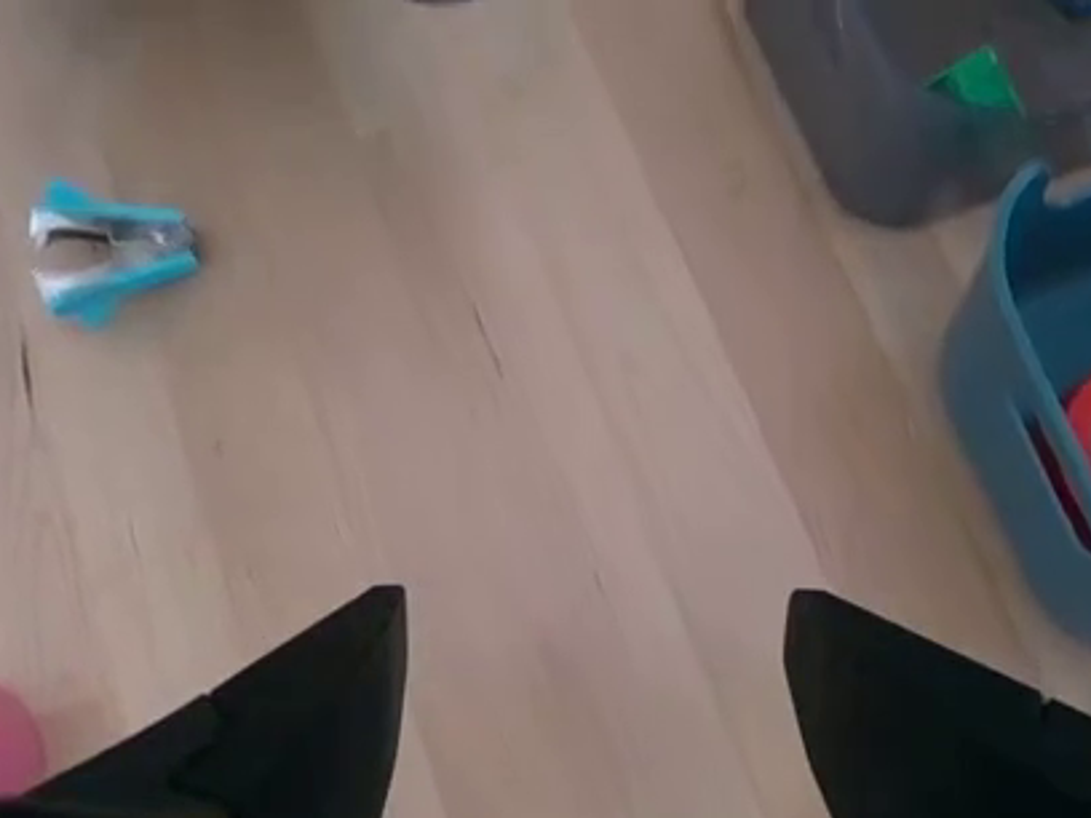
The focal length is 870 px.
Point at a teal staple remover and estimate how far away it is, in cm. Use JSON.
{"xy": [143, 236], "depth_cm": 31.2}
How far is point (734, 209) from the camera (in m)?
0.303
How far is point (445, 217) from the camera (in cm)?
31.4
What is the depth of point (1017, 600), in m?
0.268
